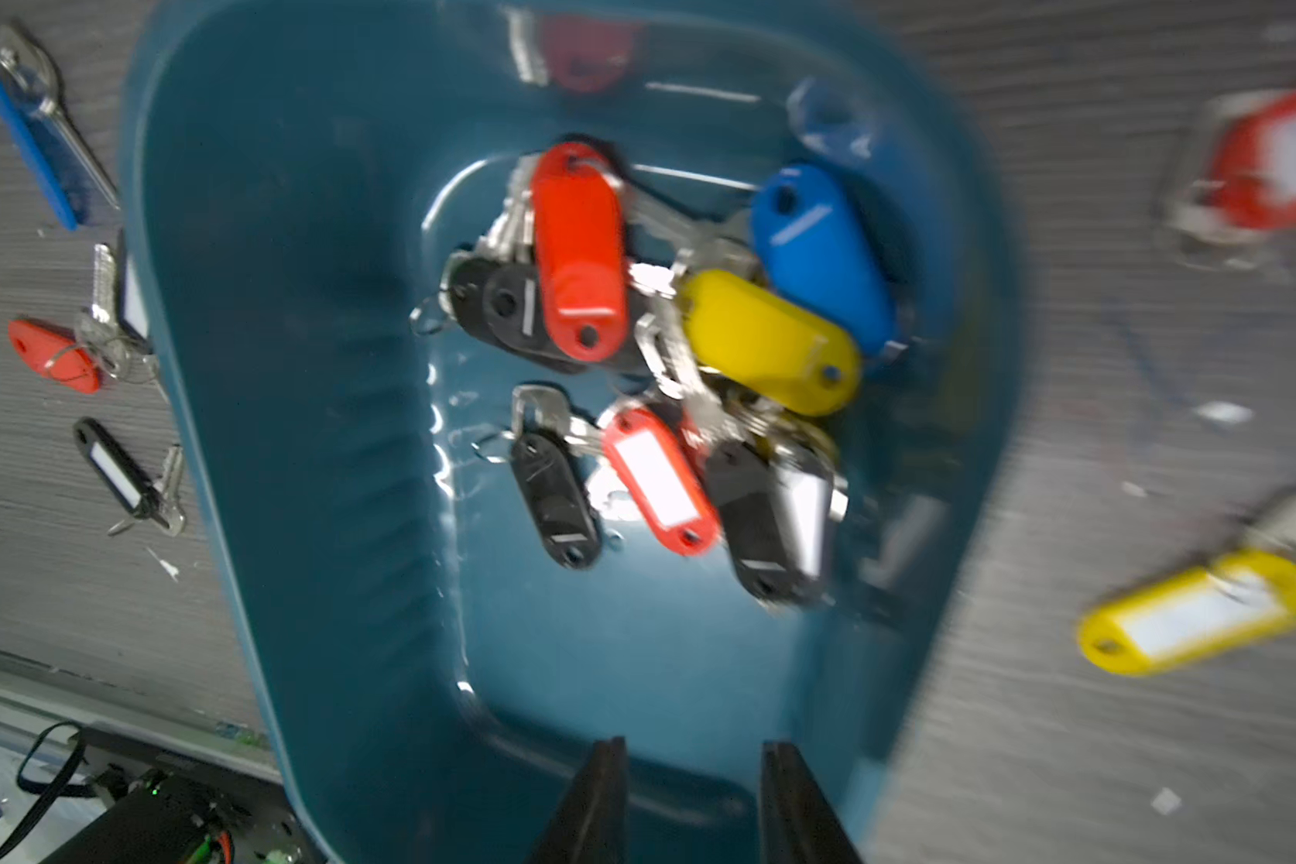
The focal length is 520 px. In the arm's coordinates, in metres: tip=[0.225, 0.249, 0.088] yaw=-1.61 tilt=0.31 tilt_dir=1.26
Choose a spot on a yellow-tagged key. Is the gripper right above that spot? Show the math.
Yellow-tagged key: at (778, 350)
Going straight down, the gripper lands at: (775, 575)
Gap right in the image ≈ -0.002 m
Gap up in the image ≈ 0.060 m
Image right, in the arm's axes = (cos(yaw), sin(yaw)) = (cos(-1.61), sin(-1.61)) = (-0.039, -0.999)
Image up, in the arm's axes = (-sin(yaw), cos(yaw)) = (0.999, -0.039)
Move = gap right × image right + gap up × image up = -0.002 × (-0.039, -0.999) + 0.060 × (0.999, -0.039) = (0.060, 0.000) m
Goal = tip + move = (0.225, 0.249) + (0.060, 0.000) = (0.285, 0.249) m
Length of the move = √(0.060² + 0.000²) = 0.060 m
Lined up (within 0.02 m)? 0.060 ≥ 0.02, so no
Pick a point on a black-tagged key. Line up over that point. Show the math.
Black-tagged key: at (551, 488)
Going straight down, the gripper lands at: (775, 575)
Gap right in the image ≈ -0.070 m
Gap up in the image ≈ 0.017 m
Image right, in the arm's axes = (cos(yaw), sin(yaw)) = (cos(-1.61), sin(-1.61)) = (-0.039, -0.999)
Image up, in the arm's axes = (-sin(yaw), cos(yaw)) = (0.999, -0.039)
Move = gap right × image right + gap up × image up = -0.070 × (-0.039, -0.999) + 0.017 × (0.999, -0.039) = (0.020, 0.069) m
Goal = tip + move = (0.225, 0.249) + (0.020, 0.069) = (0.245, 0.318) m
Length of the move = √(0.020² + 0.069²) = 0.072 m
Lined up already (within 0.02 m)? 0.072 ≥ 0.02, so no
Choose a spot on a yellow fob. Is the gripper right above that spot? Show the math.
Yellow fob: at (1217, 608)
Going straight down, the gripper lands at: (775, 575)
Gap right in the image ≈ 0.107 m
Gap up in the image ≈ 0.004 m
Image right, in the arm's axes = (cos(yaw), sin(yaw)) = (cos(-1.61), sin(-1.61)) = (-0.039, -0.999)
Image up, in the arm's axes = (-sin(yaw), cos(yaw)) = (0.999, -0.039)
Move = gap right × image right + gap up × image up = 0.107 × (-0.039, -0.999) + 0.004 × (0.999, -0.039) = (0.000, -0.107) m
Goal = tip + move = (0.225, 0.249) + (0.000, -0.107) = (0.225, 0.142) m
Length of the move = √(0.000² + (-0.107)²) = 0.107 m
Lined up (within 0.02 m)? 0.107 ≥ 0.02, so no
